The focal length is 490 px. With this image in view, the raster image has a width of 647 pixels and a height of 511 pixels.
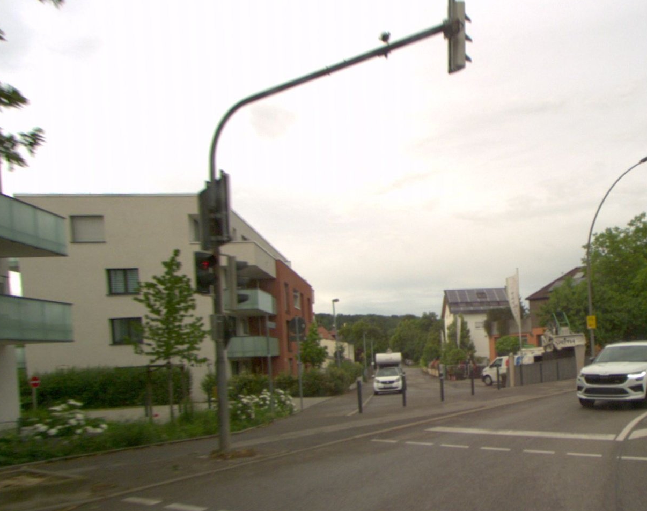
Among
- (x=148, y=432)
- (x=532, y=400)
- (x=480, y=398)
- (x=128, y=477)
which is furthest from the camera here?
(x=480, y=398)

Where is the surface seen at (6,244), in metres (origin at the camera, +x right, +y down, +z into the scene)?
(-8.48, 0.00, 17.50)

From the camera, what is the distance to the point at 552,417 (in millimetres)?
10170

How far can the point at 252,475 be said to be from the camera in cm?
694

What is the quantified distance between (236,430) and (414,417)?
406 centimetres

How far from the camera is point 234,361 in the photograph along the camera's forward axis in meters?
33.4

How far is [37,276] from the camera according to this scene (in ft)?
111

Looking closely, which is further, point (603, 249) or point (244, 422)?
point (603, 249)

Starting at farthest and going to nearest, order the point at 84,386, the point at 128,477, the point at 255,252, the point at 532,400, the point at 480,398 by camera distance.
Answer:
1. the point at 255,252
2. the point at 84,386
3. the point at 480,398
4. the point at 532,400
5. the point at 128,477

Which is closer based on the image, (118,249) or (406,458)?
(406,458)

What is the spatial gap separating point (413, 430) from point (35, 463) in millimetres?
6220

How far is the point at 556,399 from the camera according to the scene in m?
13.7

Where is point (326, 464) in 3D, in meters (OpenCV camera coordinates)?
(0.04, 3.12, 7.26)

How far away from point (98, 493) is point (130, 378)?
23.5 meters

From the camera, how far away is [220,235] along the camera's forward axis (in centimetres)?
800

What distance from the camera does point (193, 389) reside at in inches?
1154

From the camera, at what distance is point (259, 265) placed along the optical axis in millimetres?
32733

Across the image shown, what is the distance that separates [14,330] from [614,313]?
26038mm

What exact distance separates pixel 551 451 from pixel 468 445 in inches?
58.7

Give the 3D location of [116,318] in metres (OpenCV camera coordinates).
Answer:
(-11.20, 3.93, 32.71)

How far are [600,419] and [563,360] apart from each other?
44.2ft

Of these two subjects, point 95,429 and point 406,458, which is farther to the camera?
point 95,429

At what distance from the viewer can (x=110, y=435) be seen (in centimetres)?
977
